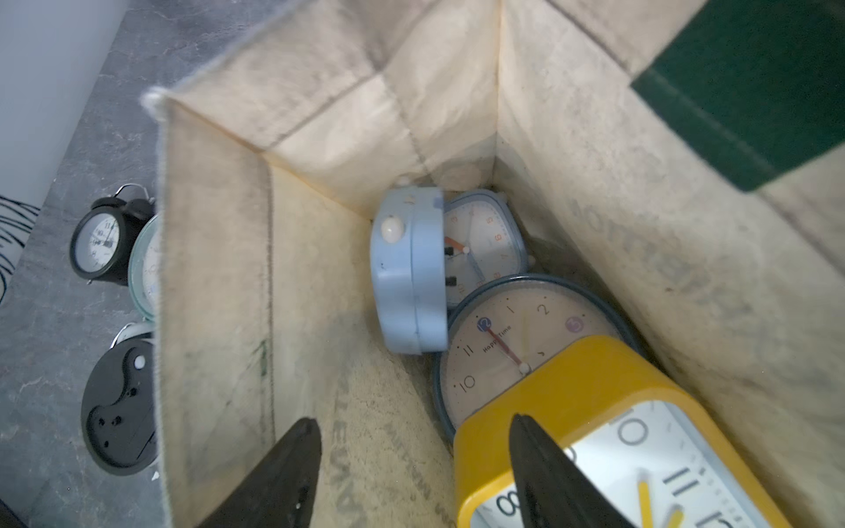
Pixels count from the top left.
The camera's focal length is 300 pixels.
If the blue alarm clock @ (409, 251) slid steadily leftward across the picture while the yellow clock @ (638, 435) stayed put, would their side-to-side gap shrink at first?
Answer:
no
Numbering the items starting from the image's right edge, which gets number 1, the yellow clock @ (638, 435) or the blue alarm clock @ (409, 251)?
Answer:
the yellow clock
